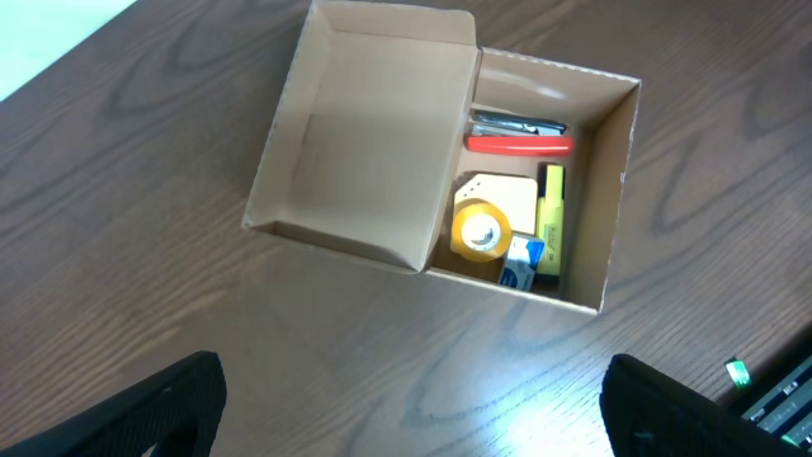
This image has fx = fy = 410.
**Would it be wrong to deny that the lid seen at (359, 158) is to the left of the red pen seen at (525, 146), from the camera's perspective?
A) yes
B) no**
A

**Suppose the red pen seen at (525, 146) is dragged straight away from the lid seen at (359, 158). Which way does it move in the camera's view, left or right?
A) right
B) left**
A

**Suppose the image is a map with north at the top. Is the tape roll seen at (480, 227) north of the red pen seen at (525, 146)?
A) no
B) yes**
A

**Which sideways direction, right or left, would bring the gripper nearer to the tape roll seen at (480, 227) as the camera sees it?
A) right
B) left**
A

